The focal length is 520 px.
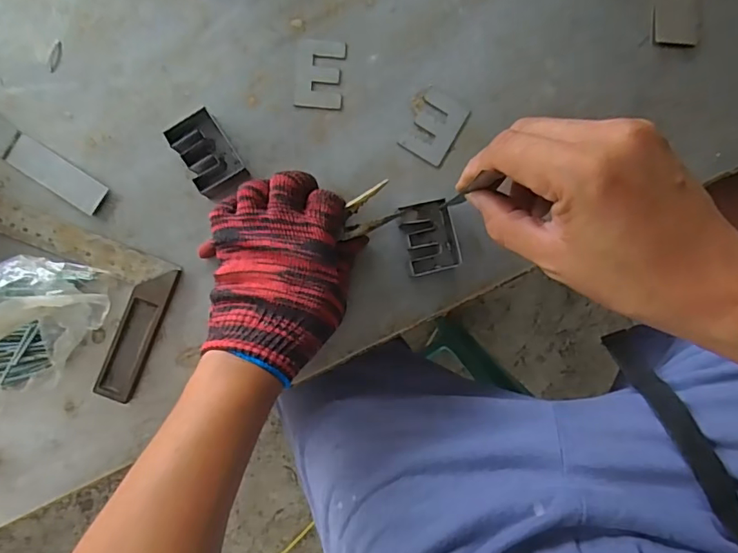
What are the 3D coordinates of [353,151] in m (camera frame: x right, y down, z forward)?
(-0.013, -0.099, 0.412)

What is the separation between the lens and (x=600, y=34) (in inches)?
16.63

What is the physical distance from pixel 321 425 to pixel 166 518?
194 mm

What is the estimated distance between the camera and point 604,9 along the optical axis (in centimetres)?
42.2

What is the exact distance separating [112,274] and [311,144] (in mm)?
185

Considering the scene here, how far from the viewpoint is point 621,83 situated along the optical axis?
16.70 inches

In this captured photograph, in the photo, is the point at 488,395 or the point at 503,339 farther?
the point at 503,339

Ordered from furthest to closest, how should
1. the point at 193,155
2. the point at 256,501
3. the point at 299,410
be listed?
the point at 256,501
the point at 299,410
the point at 193,155

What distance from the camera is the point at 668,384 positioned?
43.9 cm

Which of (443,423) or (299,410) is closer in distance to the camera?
(443,423)

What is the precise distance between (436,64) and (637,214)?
252 mm

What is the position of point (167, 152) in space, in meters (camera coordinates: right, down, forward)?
(-0.158, -0.098, 0.407)

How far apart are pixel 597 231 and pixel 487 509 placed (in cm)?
23.7

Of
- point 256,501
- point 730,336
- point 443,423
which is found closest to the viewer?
point 730,336

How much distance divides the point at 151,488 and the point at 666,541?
13.06 inches

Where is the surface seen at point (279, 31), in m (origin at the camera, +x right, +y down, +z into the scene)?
(-0.071, -0.193, 0.409)

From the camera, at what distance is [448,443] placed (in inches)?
16.45

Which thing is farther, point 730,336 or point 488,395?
point 488,395

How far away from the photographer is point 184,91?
407 millimetres

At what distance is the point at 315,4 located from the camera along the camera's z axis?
41.0cm

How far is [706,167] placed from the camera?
0.427 m

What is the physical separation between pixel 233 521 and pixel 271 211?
103.0 centimetres

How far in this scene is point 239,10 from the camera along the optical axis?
405 mm
